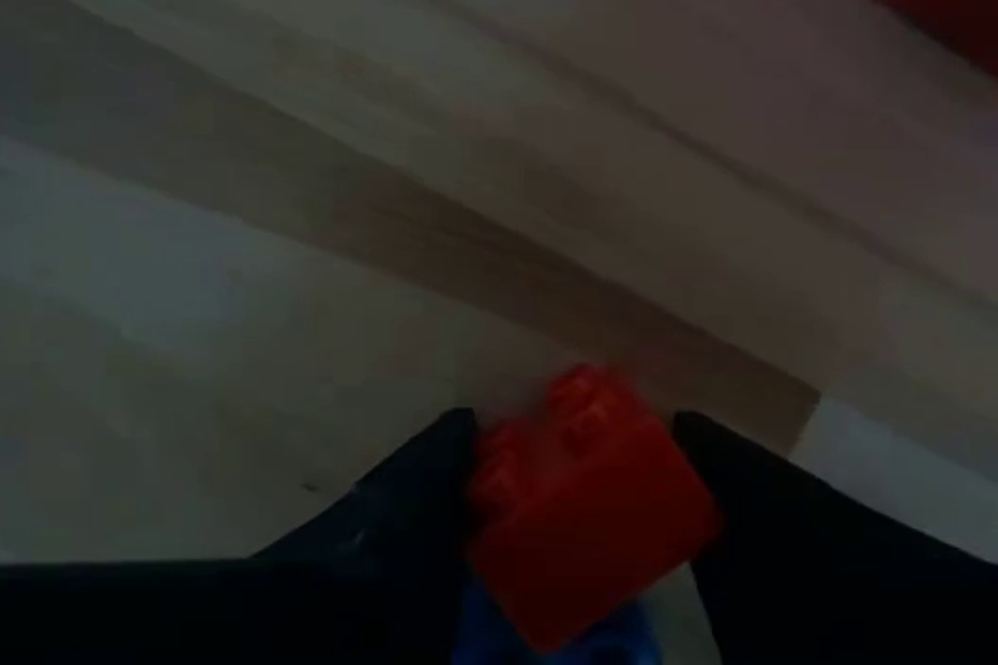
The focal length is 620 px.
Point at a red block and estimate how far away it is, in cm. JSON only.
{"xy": [586, 499], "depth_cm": 7.6}
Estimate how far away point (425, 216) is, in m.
0.101
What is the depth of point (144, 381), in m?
0.104
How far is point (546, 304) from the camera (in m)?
0.104
